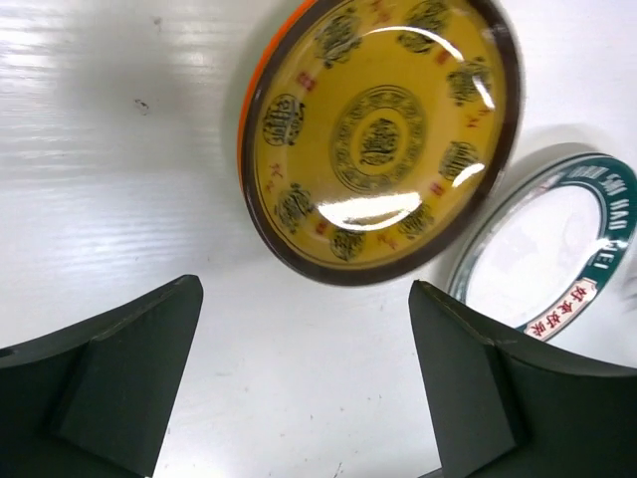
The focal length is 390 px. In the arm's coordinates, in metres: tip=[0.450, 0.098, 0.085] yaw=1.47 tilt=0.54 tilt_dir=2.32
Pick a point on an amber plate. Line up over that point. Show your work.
Amber plate: pixel (378, 139)
Going straight down, the gripper lands at: (270, 235)
Offset right in the picture ≈ 0.059 m
Offset up in the picture ≈ 0.039 m
Picture right, in the arm's axes = (cos(yaw), sin(yaw)) = (cos(1.47), sin(1.47)) = (0.101, 0.995)
Picture up, in the arm's axes = (-sin(yaw), cos(yaw)) = (-0.995, 0.101)
Move = offset right × picture right + offset up × picture up = 0.059 × (0.101, 0.995) + 0.039 × (-0.995, 0.101) = (-0.033, 0.063) m
Target = tip + move = (0.450, 0.098) + (-0.033, 0.063) = (0.417, 0.161) m
Distance to move = √((-0.033)² + 0.063²) = 0.071 m
Already lined up (within 0.02 m)? 0.071 ≥ 0.02, so no
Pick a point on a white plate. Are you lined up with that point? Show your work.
White plate: pixel (557, 270)
Going straight down, the gripper lands at: (270, 235)
Offset right in the picture ≈ 0.246 m
Offset up in the picture ≈ -0.085 m
Picture right, in the arm's axes = (cos(yaw), sin(yaw)) = (cos(1.47), sin(1.47)) = (0.101, 0.995)
Picture up, in the arm's axes = (-sin(yaw), cos(yaw)) = (-0.995, 0.101)
Move = offset right × picture right + offset up × picture up = 0.246 × (0.101, 0.995) + (-0.085) × (-0.995, 0.101) = (0.109, 0.236) m
Target = tip + move = (0.450, 0.098) + (0.109, 0.236) = (0.559, 0.334) m
Distance to move = √(0.109² + 0.236²) = 0.260 m
Lined up (within 0.02 m)? 0.260 ≥ 0.02, so no
